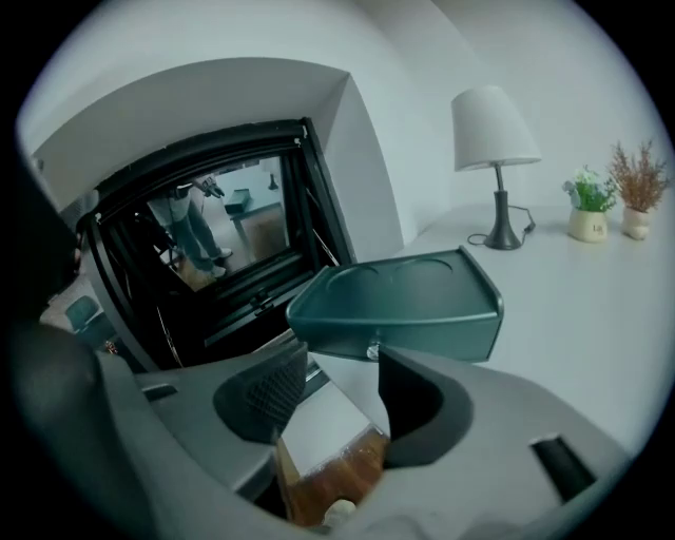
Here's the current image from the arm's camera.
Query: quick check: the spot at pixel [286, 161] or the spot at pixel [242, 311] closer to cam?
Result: spot at pixel [286, 161]
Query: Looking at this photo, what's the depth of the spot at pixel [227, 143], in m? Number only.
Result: 0.373
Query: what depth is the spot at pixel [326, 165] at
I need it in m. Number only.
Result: 0.593
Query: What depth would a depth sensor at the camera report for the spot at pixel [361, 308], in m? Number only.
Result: 0.176
